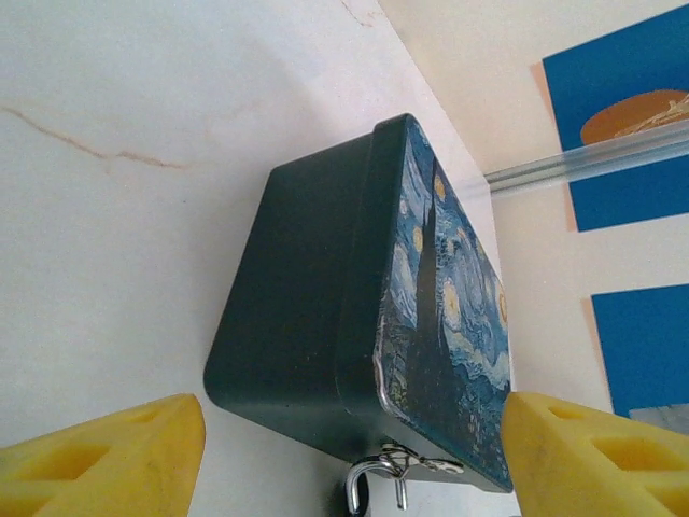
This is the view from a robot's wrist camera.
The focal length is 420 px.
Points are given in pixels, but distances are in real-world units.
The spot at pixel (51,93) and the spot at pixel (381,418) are 0.14 m apart.
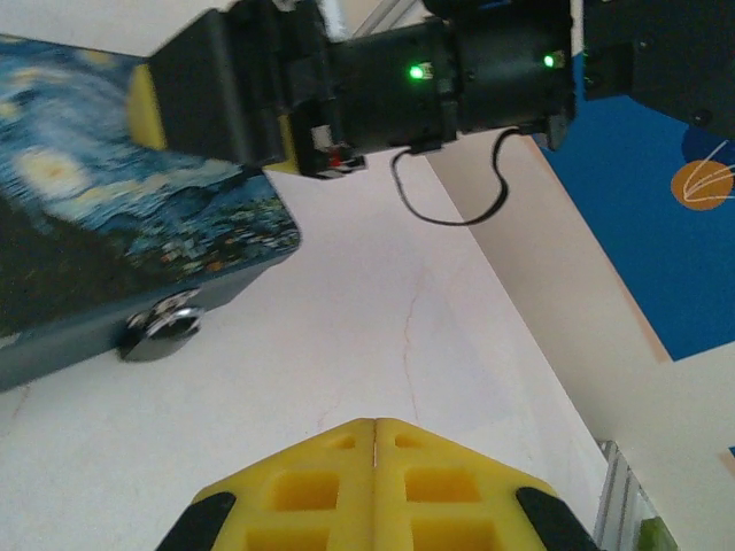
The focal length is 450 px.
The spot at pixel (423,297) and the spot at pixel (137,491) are 0.32 m apart.
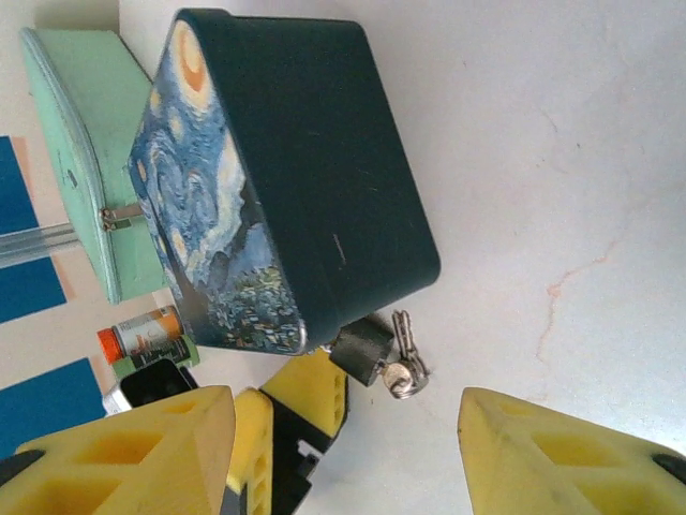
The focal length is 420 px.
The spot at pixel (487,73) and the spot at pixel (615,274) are 0.08 m apart.
